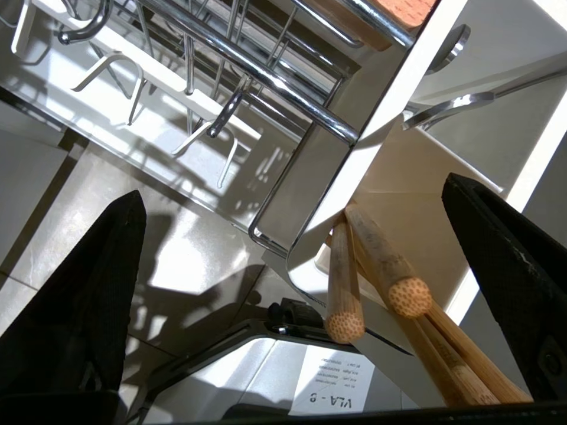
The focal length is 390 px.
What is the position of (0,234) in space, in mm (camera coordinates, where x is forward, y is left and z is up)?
(513, 390, -30)

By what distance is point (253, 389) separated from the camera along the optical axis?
47.2 centimetres

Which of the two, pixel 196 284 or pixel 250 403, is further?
pixel 196 284

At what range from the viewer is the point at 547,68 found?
190 mm

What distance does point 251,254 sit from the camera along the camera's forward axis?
760 mm

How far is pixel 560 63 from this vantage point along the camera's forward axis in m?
0.184

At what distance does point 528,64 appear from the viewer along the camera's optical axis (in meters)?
0.195

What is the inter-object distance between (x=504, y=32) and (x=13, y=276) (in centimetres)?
80.3

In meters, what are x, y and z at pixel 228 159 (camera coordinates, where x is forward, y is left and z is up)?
(0.546, 0.079, 0.076)

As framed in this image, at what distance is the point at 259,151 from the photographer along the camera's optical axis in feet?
1.850

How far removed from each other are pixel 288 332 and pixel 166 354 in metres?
0.342

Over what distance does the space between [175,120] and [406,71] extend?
44.3cm

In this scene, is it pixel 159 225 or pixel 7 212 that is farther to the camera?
pixel 159 225

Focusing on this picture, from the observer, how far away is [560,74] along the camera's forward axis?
0.619 feet

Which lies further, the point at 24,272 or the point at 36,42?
the point at 24,272

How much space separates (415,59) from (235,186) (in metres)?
0.426

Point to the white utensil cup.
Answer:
(413, 195)

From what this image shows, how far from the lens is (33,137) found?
478 mm
